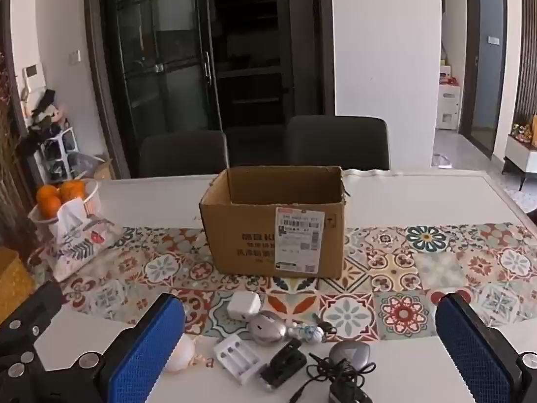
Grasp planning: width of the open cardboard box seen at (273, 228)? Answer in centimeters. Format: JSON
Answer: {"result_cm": 23.0}
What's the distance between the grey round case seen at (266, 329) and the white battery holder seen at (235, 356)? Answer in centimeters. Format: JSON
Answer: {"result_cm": 6.2}
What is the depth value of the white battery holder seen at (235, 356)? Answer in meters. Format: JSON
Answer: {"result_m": 0.391}
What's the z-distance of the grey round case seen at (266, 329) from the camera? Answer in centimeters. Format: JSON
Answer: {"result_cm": 40.7}
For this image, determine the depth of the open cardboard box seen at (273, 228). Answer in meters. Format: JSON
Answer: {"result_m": 0.470}
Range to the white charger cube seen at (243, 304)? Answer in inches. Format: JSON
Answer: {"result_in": 17.6}
